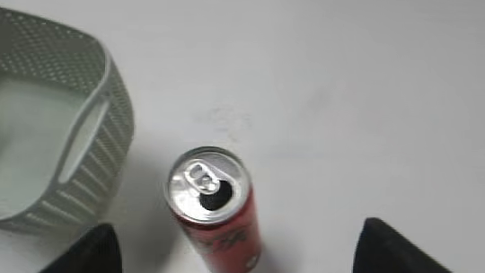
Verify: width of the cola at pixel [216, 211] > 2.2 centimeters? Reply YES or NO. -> YES
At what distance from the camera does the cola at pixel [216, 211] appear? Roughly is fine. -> The depth is 26 centimeters.
